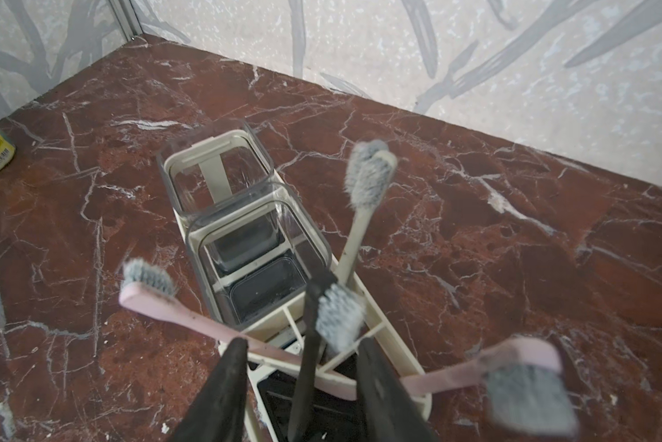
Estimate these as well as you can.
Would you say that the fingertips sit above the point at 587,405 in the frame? yes
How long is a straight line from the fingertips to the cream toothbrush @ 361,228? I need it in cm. 5.5 cm
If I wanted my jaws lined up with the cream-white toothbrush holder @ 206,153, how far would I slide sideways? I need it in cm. left: 8.5 cm
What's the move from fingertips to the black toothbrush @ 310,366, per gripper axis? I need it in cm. right: 0.3 cm, down: 0.8 cm, forward: 0.0 cm
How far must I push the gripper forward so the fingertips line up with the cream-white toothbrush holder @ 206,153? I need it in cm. 18.5 cm
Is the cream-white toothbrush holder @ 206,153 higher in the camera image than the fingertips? yes
